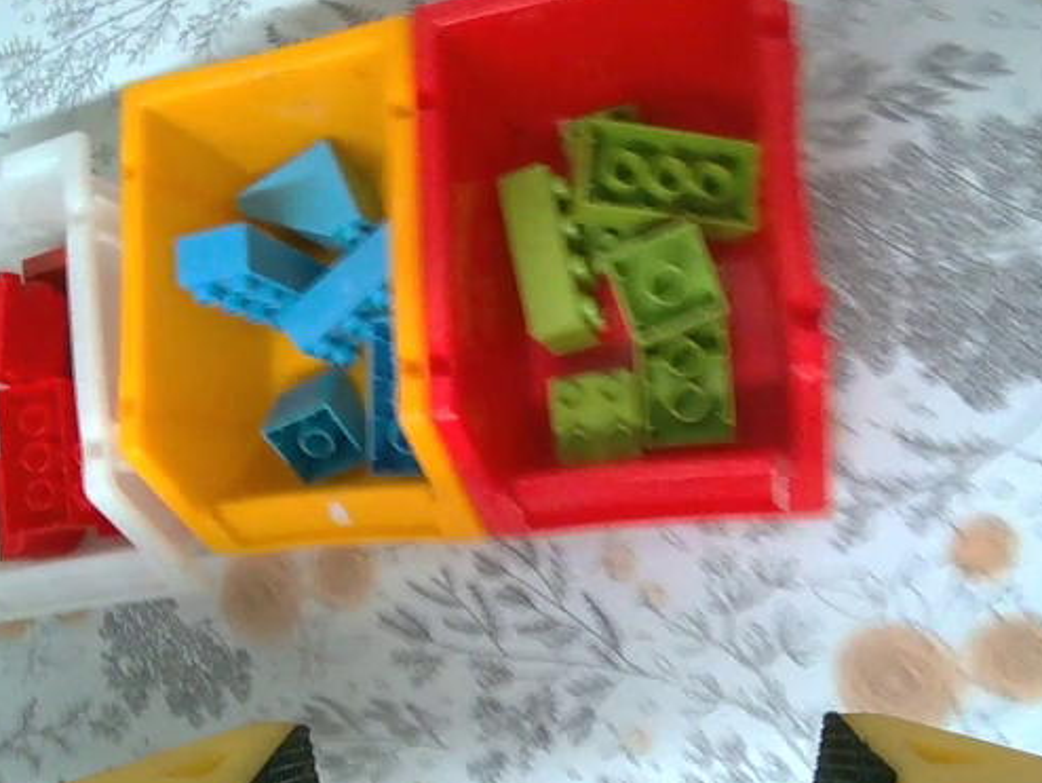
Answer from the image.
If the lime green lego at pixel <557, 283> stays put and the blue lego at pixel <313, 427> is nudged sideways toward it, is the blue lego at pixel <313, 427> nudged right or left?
Right
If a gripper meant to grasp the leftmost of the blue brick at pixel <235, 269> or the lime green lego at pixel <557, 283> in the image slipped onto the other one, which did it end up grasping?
The lime green lego
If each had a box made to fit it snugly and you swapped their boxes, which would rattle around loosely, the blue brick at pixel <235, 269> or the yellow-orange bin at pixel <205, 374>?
The blue brick
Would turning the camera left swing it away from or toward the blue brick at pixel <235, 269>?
Toward
